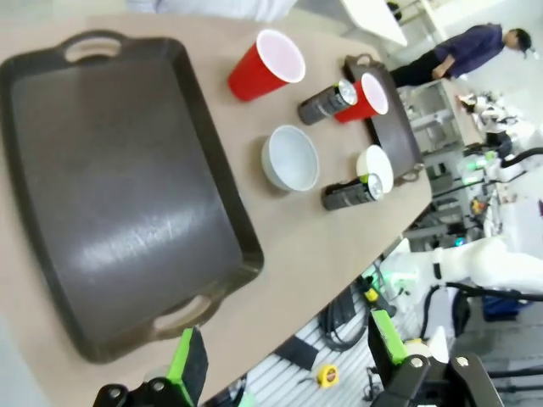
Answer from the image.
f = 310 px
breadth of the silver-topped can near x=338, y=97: 4.8 cm
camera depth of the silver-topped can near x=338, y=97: 52.0 cm
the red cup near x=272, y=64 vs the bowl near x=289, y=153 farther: The bowl
